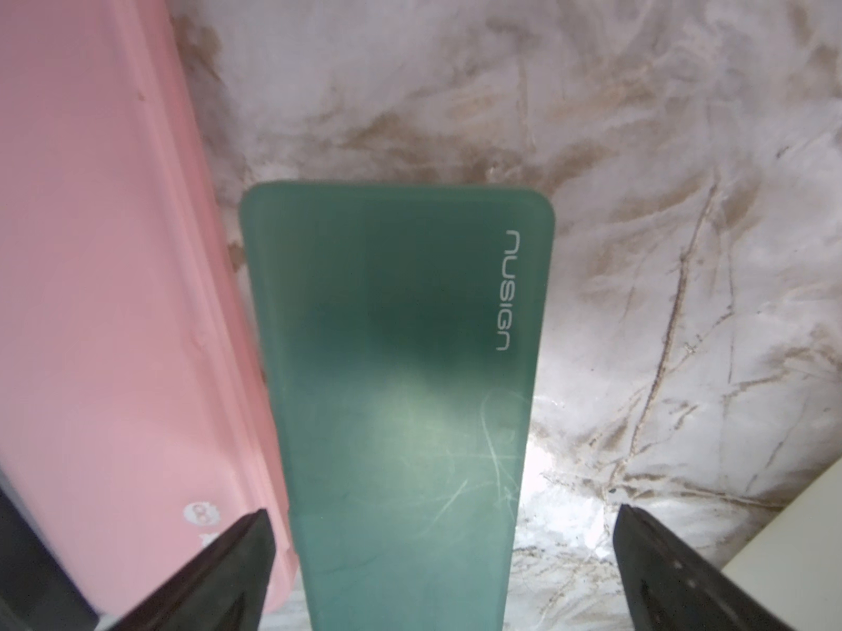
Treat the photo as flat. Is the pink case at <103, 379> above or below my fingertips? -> Above
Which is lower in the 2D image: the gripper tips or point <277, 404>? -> The gripper tips
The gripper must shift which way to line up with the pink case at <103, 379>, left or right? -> Left
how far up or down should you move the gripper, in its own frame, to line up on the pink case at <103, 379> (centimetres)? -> 3.5 cm up
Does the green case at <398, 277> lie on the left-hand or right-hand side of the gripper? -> Left
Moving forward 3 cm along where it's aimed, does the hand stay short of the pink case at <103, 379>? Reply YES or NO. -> NO
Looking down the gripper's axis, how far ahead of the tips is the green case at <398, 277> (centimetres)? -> 1.3 cm
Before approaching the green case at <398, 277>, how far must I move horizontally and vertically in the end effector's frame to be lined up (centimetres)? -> 1.0 cm to the left and 6.2 cm up
